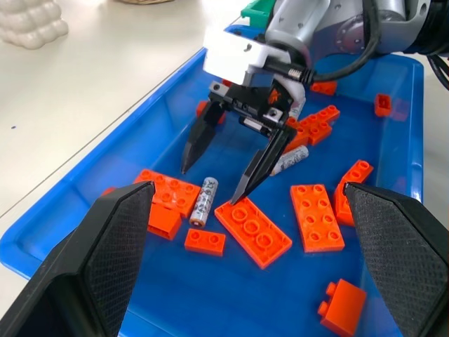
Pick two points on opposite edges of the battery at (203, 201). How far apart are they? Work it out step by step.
Real size ≈ 4.6 cm
Edge pixels: (195, 226), (213, 177)
Size in the image = sqrt((213 - 195)^2 + (226 - 177)^2) = 52 px
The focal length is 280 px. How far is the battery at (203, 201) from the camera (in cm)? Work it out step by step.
Depth = focal length * real size / size in the image = 280 * 4.6 / 52 = 24.8 cm
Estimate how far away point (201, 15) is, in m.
0.52
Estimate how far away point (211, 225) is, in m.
0.23
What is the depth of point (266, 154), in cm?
22.0
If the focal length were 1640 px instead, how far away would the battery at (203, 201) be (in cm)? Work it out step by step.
Depth = focal length * real size / size in the image = 1640 * 4.6 / 52 = 145.1 cm
